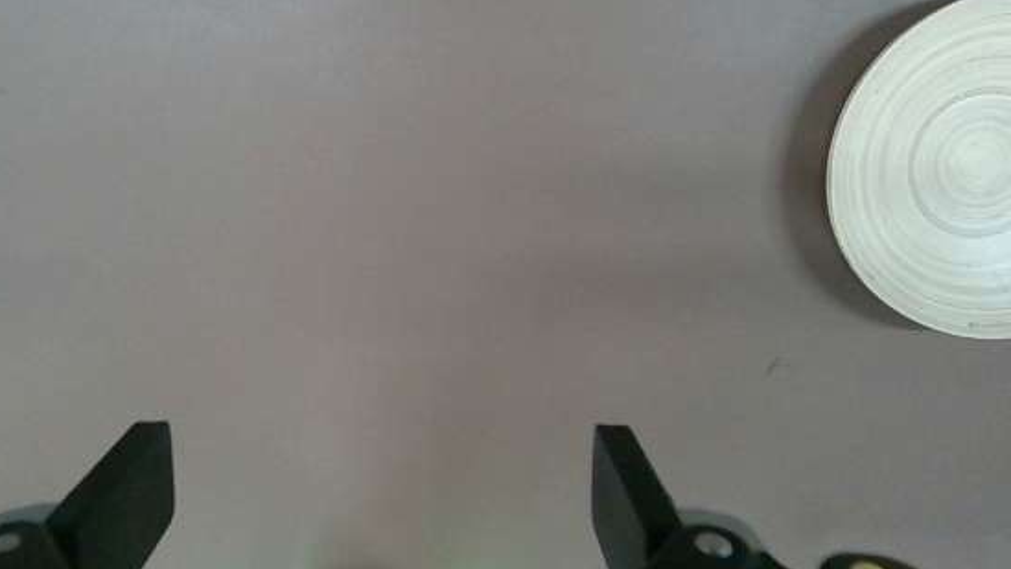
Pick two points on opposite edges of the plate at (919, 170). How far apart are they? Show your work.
True span ≈ 25.9 cm
Edges: (918, 24), (918, 321)
Apparent span = 321 - 24 = 297 px
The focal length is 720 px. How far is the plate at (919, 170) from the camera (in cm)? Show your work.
Distance from the camera = focal length · true span / apparent span = 720 · 25.9 / 297 = 62.8 cm
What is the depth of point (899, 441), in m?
0.683
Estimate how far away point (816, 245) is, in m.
0.652
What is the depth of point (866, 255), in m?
0.617
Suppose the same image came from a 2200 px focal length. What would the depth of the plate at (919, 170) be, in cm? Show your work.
Distance from the camera = focal length · true span / apparent span = 2200 · 25.9 / 297 = 191.9 cm
